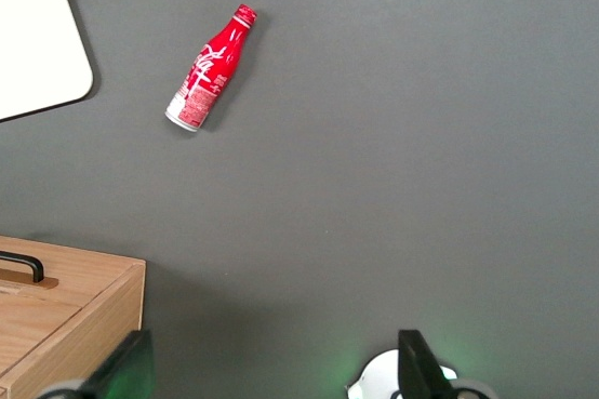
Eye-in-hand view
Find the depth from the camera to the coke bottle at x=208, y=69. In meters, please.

0.565 m

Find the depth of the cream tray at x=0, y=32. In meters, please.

0.613 m

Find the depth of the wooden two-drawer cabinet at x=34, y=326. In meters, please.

0.461 m

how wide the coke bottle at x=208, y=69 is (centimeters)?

5.3 cm

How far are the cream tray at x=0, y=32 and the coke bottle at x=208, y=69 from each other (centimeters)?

33.1 cm

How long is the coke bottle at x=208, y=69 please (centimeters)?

18.8 cm

